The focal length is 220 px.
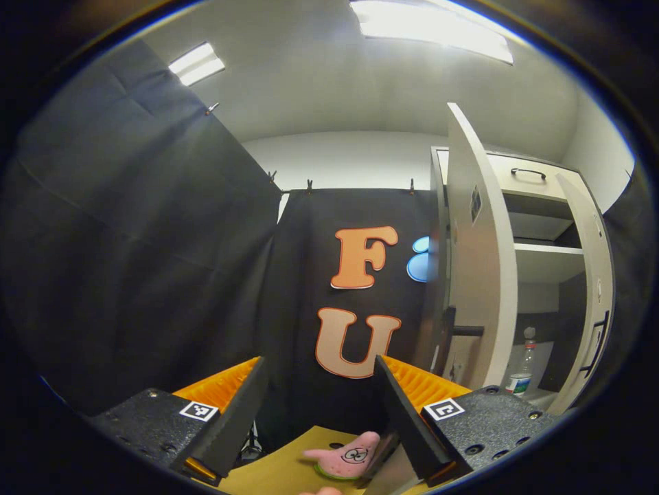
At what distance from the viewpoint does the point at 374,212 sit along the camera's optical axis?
37.46 inches

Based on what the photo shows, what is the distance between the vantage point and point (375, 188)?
3.338 ft

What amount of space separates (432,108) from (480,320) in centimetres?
205.6

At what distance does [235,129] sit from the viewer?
77.18 inches

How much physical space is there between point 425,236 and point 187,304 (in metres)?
0.91

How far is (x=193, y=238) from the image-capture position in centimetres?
57.4

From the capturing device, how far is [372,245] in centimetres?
88.7

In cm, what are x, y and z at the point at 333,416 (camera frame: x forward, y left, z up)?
(62.2, -2.4, -75.4)

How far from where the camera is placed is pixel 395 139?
1685 millimetres

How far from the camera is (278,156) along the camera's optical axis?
6.291 feet

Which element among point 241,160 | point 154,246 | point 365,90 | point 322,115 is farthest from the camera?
point 322,115

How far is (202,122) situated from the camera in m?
0.57

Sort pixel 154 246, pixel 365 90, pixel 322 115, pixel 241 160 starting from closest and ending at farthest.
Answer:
pixel 154 246 < pixel 241 160 < pixel 365 90 < pixel 322 115

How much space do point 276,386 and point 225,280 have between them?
1.654 ft

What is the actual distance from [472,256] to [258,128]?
8.048 feet

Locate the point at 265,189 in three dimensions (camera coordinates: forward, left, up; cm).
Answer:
(100.5, 31.1, 32.3)

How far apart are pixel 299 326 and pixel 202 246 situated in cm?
50.0

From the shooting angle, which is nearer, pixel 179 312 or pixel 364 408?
pixel 179 312

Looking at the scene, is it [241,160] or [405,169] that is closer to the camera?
[241,160]

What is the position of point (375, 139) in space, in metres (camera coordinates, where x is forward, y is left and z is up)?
(1.739, -0.427, 1.110)

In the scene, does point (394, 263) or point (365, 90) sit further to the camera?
point (365, 90)

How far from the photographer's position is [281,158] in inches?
74.48

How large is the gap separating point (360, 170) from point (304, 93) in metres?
0.97
